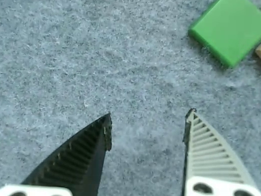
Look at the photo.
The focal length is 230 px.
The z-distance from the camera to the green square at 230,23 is 5 in.
